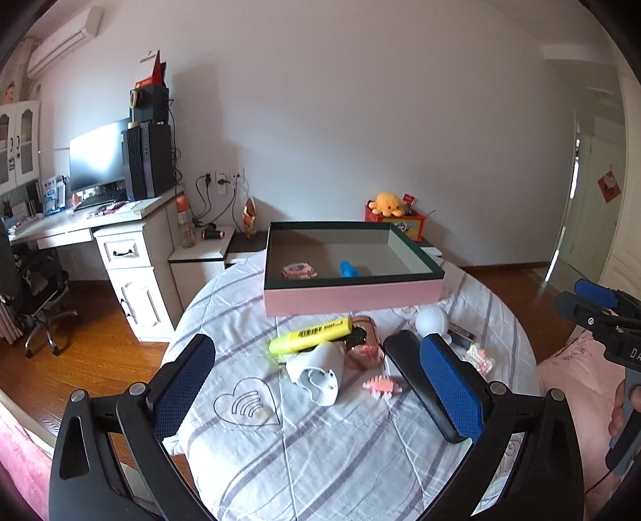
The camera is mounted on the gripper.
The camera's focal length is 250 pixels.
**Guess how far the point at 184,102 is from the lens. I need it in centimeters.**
Roughly 104.4 cm.

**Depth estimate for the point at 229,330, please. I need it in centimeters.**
The depth is 30.6 cm.

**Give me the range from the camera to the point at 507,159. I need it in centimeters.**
Roughly 151.5 cm from the viewpoint.

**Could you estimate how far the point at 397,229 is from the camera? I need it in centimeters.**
About 53.1 cm.

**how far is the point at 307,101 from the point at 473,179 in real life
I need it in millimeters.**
Roughly 1316 mm in a straight line.

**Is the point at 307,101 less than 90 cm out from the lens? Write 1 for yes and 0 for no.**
0

